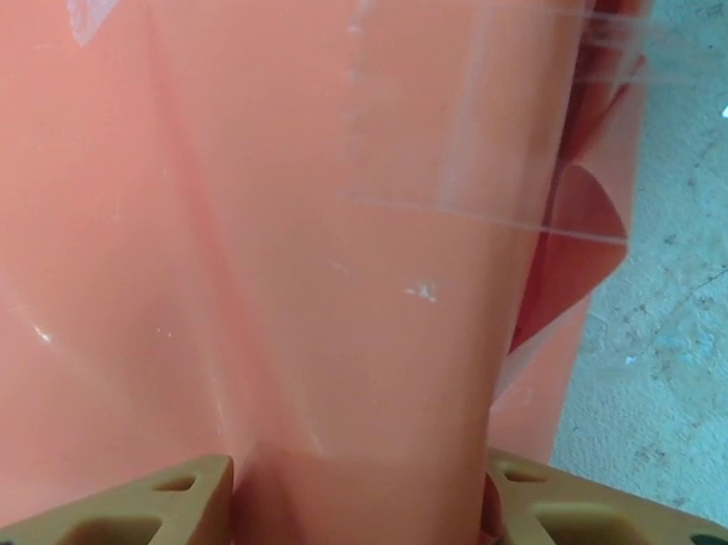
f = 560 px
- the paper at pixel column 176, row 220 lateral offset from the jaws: left by 0.035 m
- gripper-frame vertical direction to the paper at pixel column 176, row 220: up
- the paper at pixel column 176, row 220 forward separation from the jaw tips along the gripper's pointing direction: 0.034 m
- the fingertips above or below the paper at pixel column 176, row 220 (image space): below
